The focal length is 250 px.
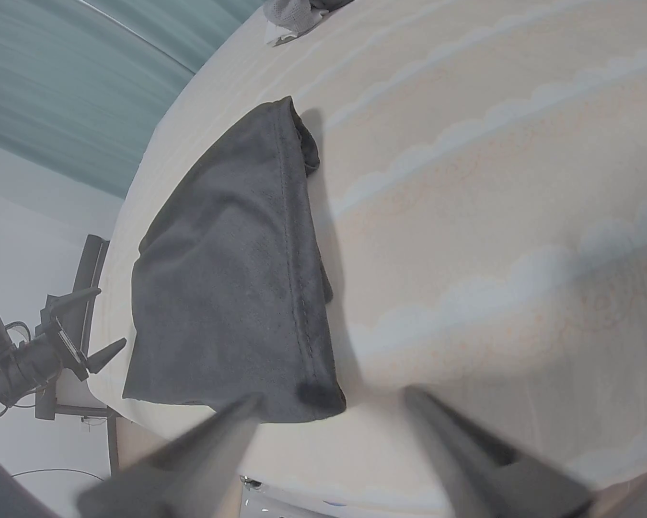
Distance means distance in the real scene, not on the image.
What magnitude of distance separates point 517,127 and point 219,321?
22.2cm

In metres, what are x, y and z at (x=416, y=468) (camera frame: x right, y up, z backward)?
(0.036, -0.082, -0.075)

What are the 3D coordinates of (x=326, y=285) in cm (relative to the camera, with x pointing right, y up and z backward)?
(0.2, -1.5, -14.1)

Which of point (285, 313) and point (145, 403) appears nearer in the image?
point (285, 313)

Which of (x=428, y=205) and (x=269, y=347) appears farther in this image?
(x=269, y=347)

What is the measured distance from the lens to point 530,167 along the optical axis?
0.082 m

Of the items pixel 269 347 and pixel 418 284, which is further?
pixel 269 347

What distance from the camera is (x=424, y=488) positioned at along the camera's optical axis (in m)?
0.071

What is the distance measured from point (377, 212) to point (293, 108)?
0.134m

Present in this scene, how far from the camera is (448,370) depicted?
8.2 cm

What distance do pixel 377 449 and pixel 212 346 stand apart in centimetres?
14.5

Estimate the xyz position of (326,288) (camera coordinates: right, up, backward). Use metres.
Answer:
(0.002, -0.017, -0.141)

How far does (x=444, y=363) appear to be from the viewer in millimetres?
83

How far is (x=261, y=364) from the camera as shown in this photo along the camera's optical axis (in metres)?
0.145

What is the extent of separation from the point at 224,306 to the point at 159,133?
3.844ft

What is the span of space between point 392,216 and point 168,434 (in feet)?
1.006

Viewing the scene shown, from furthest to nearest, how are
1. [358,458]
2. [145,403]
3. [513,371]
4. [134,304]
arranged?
[134,304], [145,403], [358,458], [513,371]

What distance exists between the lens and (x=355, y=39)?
0.639 feet

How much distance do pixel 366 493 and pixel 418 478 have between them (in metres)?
0.027

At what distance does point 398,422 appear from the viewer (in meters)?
0.086

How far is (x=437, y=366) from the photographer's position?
0.085 metres

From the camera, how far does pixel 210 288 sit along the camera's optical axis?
0.642 ft

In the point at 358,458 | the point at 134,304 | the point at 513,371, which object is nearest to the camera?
the point at 513,371
